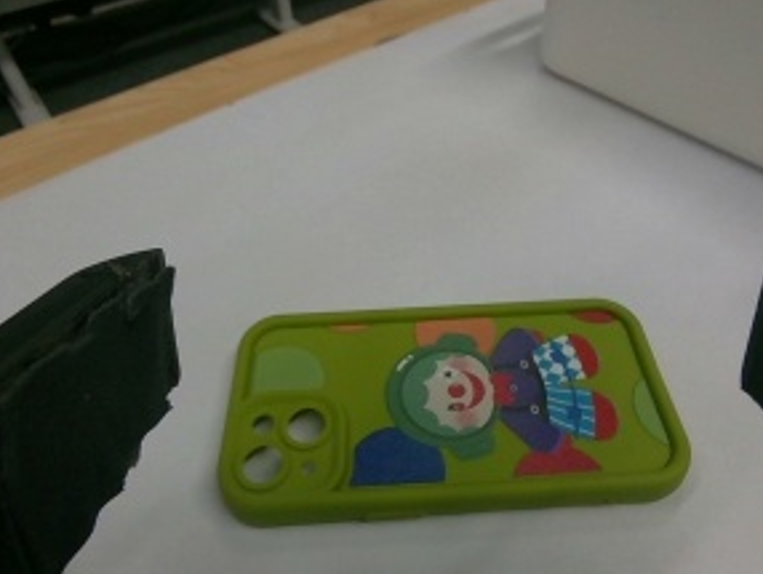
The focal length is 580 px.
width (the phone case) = 7.2 centimeters
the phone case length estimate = 14.8 centimeters
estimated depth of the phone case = 19.4 centimeters
